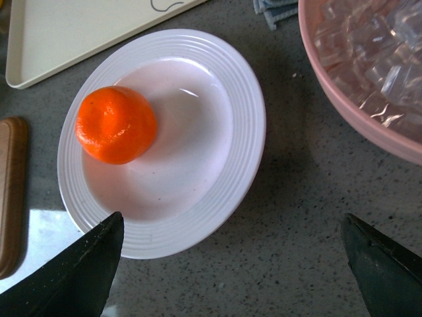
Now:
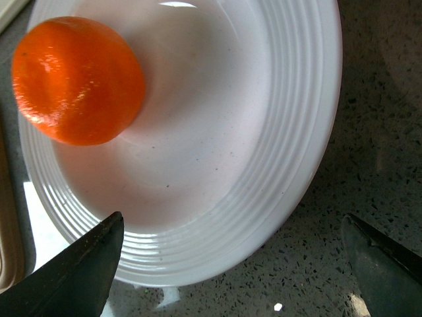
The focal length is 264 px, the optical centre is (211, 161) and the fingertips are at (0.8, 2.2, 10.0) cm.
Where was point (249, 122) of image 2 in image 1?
[218, 163]
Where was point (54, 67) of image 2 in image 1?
[109, 113]
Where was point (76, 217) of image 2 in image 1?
[90, 212]
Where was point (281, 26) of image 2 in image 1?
[239, 116]
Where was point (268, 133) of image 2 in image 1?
[227, 169]
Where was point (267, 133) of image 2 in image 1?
[226, 169]
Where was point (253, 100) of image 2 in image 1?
[221, 152]
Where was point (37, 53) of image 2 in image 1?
[101, 104]
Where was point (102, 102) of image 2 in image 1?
[132, 138]
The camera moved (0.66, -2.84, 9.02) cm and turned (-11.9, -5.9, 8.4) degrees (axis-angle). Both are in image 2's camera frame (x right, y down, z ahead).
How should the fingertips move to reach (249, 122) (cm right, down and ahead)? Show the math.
Same point in image 1: (218, 163)
Lens distortion: small
Corrected for the turn = (218, 163) rotated by (11.9, 5.9, -8.4) degrees = (242, 104)
Disparity in y = 104 - 122 = -18 px
Pixels from centre = 104 - 161 = -57 px
Depth = (focal length * move down - pixels from centre * move ahead) / disparity = (264 * (-2.84) - (-57) * 9.02) / (-18) = (-749.76 - (-514.14)) / (-18) = -235.62 / (-18) = 13.1 cm
Right of the camera = (x - centre x) * depth / focal length = (249 - 211) * 13.1 / 264 = 1.9 cm
Down from the camera = (y - centre y) * depth / focal length = (122 - 161) * 13.1 / 264 = -1.9 cm
Offset = (right, down, depth) - fingertips = (1.9, -1.9, 13.1) - (0.8, 2.2, 10.0) = (1.1, -4.1, 3.1) cm
Would closing now pinch that exact spot? no
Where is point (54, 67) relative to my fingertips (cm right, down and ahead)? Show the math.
Same point in image 1: (109, 113)
Lens distortion: small
Corrected for the turn = (109, 113) rotated by (11.9, 5.9, -8.4) degrees = (125, 71)
Disparity in x = 125 - 54 = 71 px
Pixels from centre = 125 - 211 = -86 px
Depth = (focal length * move right - pixels from centre * move ahead) / disparity = (264 * 0.66 - (-86) * 9.02) / 71 = (174.24 - (-775.72)) / 71 = 949.96 / 71 = 13.4 cm
Right of the camera ~ -8.1 cm
Down from the camera ~ -4.9 cm
Offset = (right, down, depth) - fingertips = (-8.1, -4.9, 13.4) - (0.8, 2.2, 10.0) = (-8.9, -7.1, 3.4) cm
Would closing now pinch that exact spot? no
